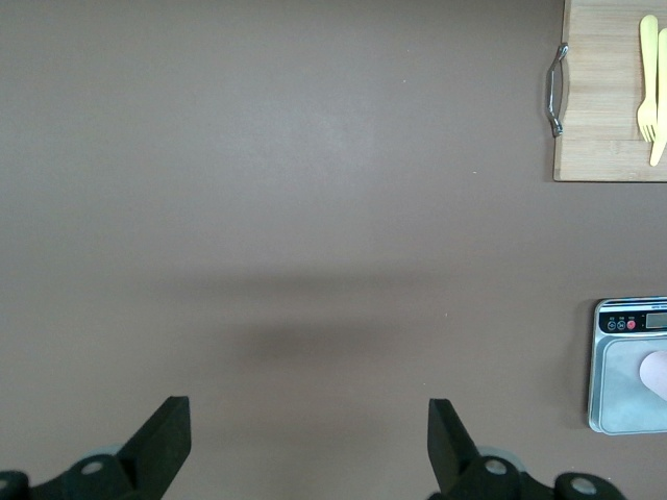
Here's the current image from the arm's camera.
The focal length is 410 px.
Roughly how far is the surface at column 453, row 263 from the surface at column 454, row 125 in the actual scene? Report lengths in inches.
roughly 7.3 in
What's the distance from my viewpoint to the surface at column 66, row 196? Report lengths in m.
roughly 0.516 m
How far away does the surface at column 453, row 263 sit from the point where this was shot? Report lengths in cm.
roughly 56.2 cm
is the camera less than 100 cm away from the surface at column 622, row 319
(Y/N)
Y
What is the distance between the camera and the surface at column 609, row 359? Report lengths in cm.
roughly 56.5 cm
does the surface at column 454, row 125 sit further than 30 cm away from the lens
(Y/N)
Y
